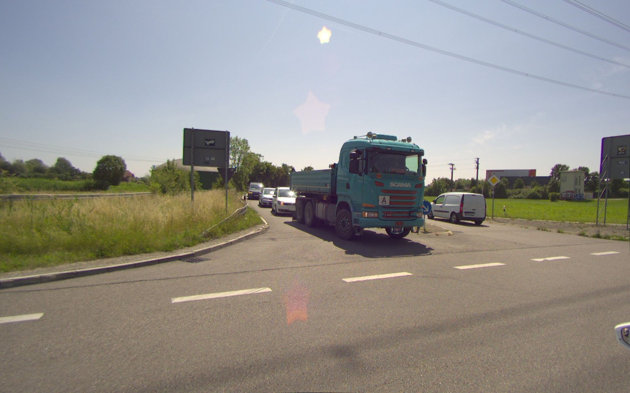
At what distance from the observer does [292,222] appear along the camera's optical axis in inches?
586

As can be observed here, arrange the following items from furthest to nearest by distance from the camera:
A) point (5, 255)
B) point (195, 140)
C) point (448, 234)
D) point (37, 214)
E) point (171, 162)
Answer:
point (171, 162), point (195, 140), point (448, 234), point (37, 214), point (5, 255)

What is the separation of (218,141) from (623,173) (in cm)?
2347

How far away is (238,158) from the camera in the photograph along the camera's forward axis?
65215 millimetres

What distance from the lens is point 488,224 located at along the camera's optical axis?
1768 centimetres

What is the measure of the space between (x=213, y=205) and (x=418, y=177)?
11.1m

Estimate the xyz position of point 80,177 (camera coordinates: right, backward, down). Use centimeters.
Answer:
(-4700, -6399, -402)

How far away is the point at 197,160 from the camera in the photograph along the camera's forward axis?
14567mm

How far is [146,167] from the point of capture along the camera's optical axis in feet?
133

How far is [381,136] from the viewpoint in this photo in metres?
10.8

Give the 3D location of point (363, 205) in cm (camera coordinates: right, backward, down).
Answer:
(143, -1012, 20)

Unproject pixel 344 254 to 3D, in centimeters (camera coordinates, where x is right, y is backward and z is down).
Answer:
(68, -823, 138)

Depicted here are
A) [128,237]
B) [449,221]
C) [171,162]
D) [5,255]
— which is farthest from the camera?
[171,162]

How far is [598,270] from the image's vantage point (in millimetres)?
7317

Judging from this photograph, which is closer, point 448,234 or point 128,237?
point 128,237

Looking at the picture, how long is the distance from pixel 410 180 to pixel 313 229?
14.1 feet

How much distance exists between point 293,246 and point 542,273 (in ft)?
19.2

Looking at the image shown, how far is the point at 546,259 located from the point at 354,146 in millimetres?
6103

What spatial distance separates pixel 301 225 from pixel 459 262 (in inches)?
280

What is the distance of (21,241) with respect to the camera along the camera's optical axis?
6.75m

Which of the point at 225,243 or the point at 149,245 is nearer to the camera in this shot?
the point at 149,245

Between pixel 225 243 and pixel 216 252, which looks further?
pixel 225 243

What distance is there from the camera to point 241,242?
9.43 m
